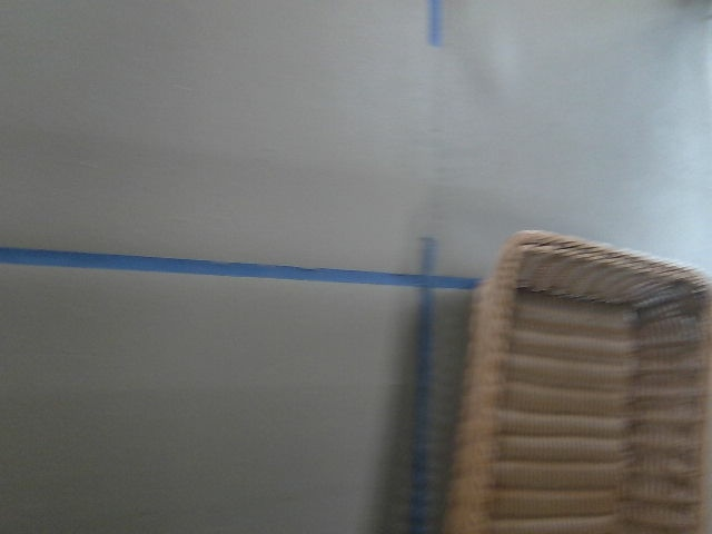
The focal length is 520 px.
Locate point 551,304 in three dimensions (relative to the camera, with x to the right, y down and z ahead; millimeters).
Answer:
(165, 29, 438)

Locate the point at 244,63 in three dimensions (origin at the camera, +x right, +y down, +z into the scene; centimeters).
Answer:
(-8.4, -15.3, 38.5)

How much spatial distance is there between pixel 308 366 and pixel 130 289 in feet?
0.431

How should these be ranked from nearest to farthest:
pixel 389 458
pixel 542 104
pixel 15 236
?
pixel 15 236 < pixel 389 458 < pixel 542 104

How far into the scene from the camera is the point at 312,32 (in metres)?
0.407

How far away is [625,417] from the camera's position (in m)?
0.452

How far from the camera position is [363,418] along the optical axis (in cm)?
38.2

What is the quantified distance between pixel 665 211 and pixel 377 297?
320mm

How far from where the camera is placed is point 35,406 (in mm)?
314

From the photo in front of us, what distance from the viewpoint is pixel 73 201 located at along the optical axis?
335mm

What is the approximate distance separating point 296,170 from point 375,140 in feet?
0.233

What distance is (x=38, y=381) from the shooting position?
1.038 feet

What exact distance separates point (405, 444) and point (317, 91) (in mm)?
278

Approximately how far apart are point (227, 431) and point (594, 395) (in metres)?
0.304

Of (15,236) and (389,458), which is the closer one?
(15,236)

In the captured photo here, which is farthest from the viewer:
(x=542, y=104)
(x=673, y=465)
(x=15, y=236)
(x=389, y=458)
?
(x=542, y=104)

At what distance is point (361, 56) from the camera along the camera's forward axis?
0.418 meters

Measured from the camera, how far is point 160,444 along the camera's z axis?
0.335 meters

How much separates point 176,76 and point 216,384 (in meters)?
0.218

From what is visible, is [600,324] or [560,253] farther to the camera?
[600,324]

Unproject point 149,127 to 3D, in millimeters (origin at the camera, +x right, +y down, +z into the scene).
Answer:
(-143, -98, 357)

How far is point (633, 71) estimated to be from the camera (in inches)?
20.37

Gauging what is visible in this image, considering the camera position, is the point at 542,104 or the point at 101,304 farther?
the point at 542,104
